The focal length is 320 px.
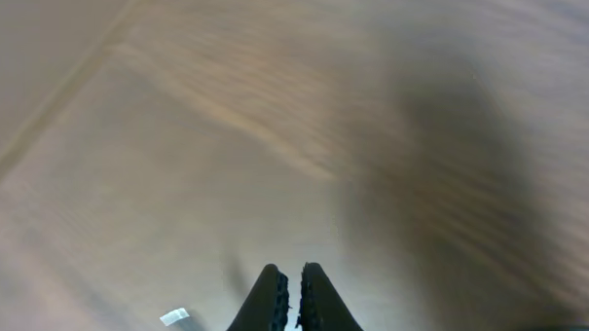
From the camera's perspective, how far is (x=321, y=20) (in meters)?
0.31

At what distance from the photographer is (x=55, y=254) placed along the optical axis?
10.86 inches

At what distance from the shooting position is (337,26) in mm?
308

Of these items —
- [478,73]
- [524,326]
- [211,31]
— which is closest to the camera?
[524,326]

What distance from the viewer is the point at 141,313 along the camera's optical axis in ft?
0.81

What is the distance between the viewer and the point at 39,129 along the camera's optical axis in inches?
12.71

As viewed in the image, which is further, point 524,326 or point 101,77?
point 101,77

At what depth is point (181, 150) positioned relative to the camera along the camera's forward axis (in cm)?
29.0

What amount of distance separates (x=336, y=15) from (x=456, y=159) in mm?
179

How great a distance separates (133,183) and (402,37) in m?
0.28

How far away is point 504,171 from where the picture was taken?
0.24 m

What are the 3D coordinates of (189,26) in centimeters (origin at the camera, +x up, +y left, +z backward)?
(14.8, 11.3, -33.7)

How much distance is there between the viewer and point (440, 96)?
0.883 feet

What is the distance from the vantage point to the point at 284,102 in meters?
0.29

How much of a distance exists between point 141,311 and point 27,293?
0.11 metres

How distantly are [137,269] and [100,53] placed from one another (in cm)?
24.0

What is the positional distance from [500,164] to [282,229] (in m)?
0.18

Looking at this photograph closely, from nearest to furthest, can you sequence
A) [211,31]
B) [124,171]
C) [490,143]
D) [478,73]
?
[490,143]
[478,73]
[124,171]
[211,31]

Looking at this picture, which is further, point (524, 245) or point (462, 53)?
point (462, 53)

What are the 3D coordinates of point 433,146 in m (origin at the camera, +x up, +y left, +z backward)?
(0.015, -0.112, -0.256)

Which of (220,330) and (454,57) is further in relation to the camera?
(454,57)

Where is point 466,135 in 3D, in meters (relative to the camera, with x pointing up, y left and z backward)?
(0.024, -0.139, -0.255)

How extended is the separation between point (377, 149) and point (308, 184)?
0.210 feet
